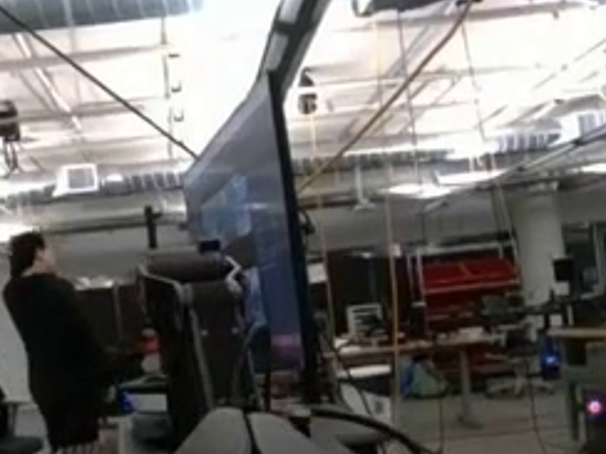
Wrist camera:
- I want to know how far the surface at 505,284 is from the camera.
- about 564.4 centimetres
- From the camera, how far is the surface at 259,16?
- about 379.2 centimetres
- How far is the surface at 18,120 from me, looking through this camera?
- about 495.3 centimetres
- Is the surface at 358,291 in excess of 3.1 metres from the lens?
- yes
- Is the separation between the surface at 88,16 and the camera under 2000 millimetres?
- no
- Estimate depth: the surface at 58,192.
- about 508.2 centimetres
